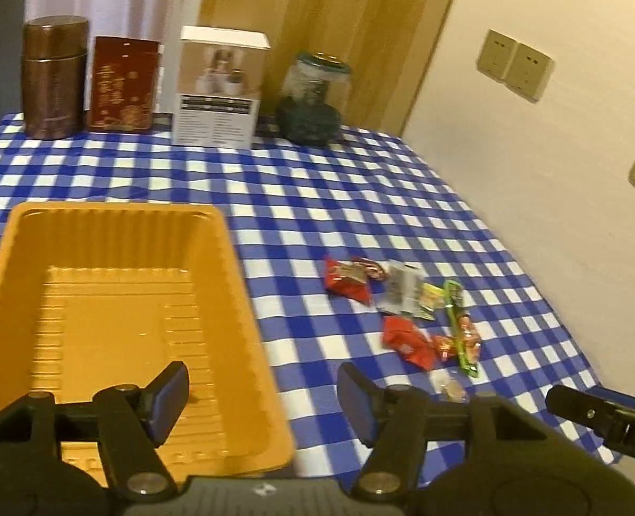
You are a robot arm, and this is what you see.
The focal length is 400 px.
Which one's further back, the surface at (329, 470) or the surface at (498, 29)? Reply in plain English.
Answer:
As for the surface at (329, 470) and the surface at (498, 29), the farther away is the surface at (498, 29).
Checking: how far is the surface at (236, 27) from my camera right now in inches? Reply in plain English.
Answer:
Looking through the camera, the surface at (236, 27) is about 24.5 inches away.
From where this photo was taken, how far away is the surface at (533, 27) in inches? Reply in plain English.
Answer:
The camera sees the surface at (533, 27) at a depth of 21.6 inches.
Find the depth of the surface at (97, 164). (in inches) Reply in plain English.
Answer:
The camera depth at the surface at (97, 164) is 19.6 inches.
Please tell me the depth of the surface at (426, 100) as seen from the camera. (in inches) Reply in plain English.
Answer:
Measured from the camera, the surface at (426, 100) is 32.9 inches away.
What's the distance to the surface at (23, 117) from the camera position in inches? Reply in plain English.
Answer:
Measured from the camera, the surface at (23, 117) is 19.2 inches away.
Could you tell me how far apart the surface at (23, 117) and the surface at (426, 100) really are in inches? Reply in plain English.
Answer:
The straight-line distance between the surface at (23, 117) and the surface at (426, 100) is 32.1 inches.
